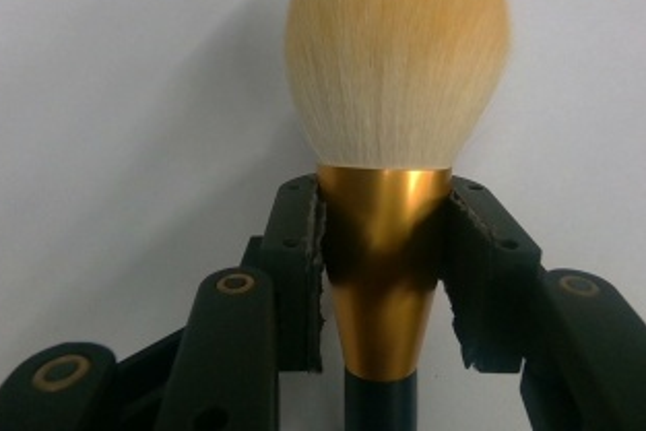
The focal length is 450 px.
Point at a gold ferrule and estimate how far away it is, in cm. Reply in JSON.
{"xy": [380, 244], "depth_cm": 8.0}
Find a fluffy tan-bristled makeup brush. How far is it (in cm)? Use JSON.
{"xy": [397, 25], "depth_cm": 6.5}
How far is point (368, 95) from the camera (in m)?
0.069
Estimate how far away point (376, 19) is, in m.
0.066
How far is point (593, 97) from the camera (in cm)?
14.6
